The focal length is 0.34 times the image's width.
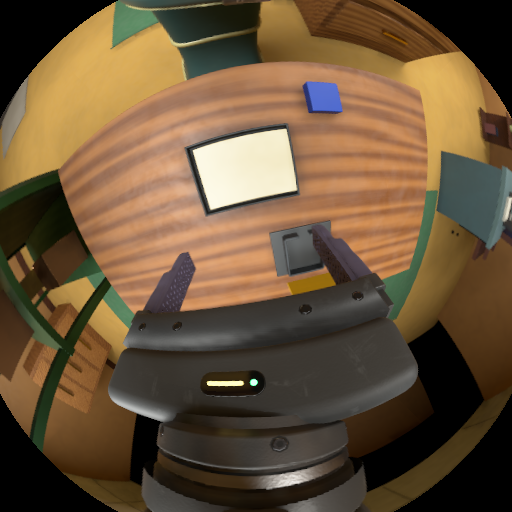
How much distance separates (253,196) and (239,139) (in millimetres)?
106

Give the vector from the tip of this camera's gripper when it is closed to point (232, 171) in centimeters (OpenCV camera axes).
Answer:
(-3.5, -13.8, 12.2)

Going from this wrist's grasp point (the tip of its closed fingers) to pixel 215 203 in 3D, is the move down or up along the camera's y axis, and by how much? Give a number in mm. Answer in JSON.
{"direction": "up", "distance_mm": 88}

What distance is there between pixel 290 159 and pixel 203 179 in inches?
6.12

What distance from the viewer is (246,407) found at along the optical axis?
33mm

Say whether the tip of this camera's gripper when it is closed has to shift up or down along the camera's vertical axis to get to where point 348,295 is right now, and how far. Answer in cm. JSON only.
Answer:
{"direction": "down", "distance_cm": 2.2}

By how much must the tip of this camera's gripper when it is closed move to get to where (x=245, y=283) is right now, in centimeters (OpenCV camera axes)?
(-2.1, 7.6, 28.2)

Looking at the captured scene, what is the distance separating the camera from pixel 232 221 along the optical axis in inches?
13.63

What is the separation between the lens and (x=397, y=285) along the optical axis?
1.587 meters

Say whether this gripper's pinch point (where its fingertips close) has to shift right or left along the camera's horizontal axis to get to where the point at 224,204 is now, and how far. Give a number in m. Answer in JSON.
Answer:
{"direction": "left", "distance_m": 0.052}

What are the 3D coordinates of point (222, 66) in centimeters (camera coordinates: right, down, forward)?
(-12.2, -68.9, 35.8)

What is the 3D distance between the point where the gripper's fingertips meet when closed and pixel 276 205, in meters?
0.210

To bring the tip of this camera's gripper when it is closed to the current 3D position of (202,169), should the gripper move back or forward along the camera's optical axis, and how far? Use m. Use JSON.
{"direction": "forward", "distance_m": 0.114}

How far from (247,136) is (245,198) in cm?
11.2

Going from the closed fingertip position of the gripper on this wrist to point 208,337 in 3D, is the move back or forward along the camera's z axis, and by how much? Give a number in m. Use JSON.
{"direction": "back", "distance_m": 0.097}

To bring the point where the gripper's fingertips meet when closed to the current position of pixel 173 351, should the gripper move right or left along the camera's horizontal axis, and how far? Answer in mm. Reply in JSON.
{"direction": "left", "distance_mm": 25}

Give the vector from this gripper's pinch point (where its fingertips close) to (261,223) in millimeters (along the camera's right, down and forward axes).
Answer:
(16, -59, 201)

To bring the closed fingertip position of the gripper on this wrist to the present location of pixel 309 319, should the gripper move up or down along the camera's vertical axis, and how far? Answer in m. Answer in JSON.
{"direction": "down", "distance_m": 0.028}

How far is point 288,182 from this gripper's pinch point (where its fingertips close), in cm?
19.7

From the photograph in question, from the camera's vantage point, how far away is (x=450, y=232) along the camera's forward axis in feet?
4.178
